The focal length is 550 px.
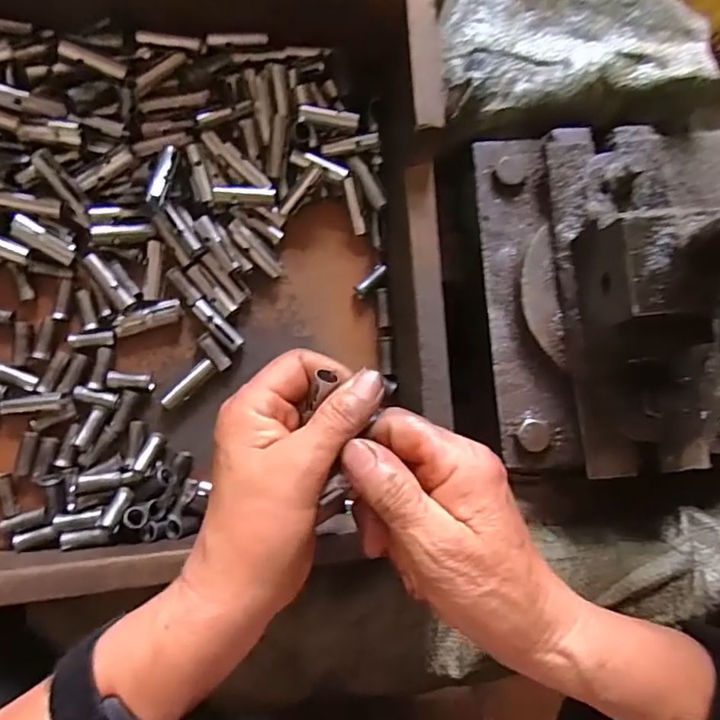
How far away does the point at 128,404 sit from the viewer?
1.075ft

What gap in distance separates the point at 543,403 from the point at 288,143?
225 mm

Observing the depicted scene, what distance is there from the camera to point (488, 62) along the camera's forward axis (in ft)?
1.160

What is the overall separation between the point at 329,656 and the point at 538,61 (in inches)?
15.82

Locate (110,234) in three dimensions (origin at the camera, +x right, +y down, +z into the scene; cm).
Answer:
(-14.7, -7.4, 32.7)

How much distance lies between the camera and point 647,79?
0.349 meters

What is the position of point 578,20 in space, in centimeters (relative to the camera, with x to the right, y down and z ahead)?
(14.6, -22.7, 37.0)

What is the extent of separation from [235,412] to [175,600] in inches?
3.18

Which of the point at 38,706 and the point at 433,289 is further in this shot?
the point at 433,289

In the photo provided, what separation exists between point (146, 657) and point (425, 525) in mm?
121

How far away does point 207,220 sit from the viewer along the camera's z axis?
1.106 feet

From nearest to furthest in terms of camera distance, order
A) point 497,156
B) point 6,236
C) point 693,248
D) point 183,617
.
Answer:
point 183,617, point 693,248, point 6,236, point 497,156

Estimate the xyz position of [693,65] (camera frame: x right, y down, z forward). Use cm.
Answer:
(21.0, -18.5, 34.8)

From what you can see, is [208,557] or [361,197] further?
[361,197]

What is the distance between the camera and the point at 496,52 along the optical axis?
35.3 centimetres

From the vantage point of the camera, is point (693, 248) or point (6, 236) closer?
point (693, 248)

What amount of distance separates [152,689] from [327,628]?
0.508 ft

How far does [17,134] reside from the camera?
0.314 metres

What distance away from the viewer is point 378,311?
0.367 m

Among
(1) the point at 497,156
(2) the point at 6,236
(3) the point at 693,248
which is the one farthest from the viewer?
(1) the point at 497,156

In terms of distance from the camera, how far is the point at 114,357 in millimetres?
334

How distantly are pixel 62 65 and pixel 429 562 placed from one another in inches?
13.27

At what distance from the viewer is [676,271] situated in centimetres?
26.1
